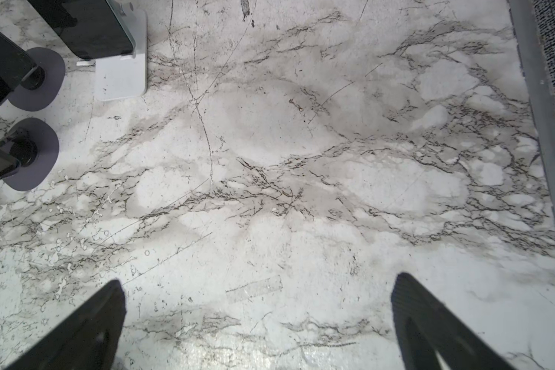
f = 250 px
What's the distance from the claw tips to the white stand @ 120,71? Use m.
0.30m

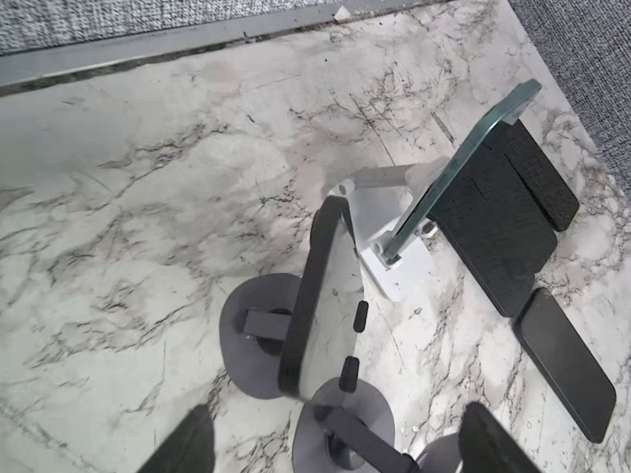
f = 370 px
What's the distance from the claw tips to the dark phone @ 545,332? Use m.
0.38m

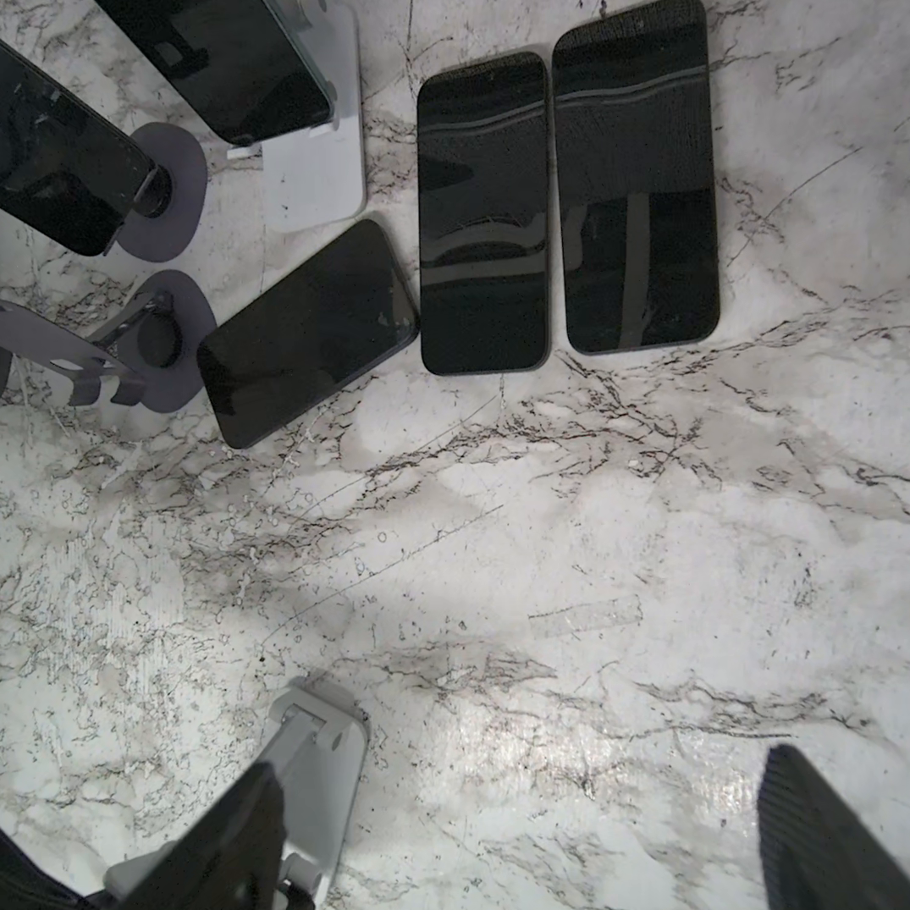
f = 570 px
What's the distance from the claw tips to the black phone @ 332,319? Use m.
0.28m

